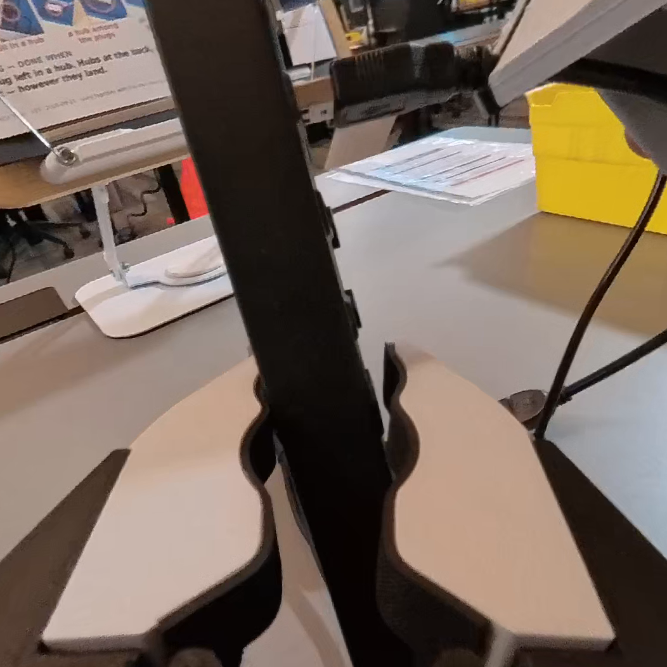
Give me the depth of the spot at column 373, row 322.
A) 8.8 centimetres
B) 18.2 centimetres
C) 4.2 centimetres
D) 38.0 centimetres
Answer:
D)
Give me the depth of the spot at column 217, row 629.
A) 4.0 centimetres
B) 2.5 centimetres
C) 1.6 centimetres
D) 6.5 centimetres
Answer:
D)
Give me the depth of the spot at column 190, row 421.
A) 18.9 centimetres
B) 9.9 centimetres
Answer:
B)
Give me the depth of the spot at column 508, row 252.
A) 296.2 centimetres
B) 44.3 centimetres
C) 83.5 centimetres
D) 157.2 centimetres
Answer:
B)
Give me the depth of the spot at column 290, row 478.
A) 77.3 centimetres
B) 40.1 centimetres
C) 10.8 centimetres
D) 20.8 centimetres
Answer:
C)
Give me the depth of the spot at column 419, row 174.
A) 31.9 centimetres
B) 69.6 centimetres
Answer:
B)
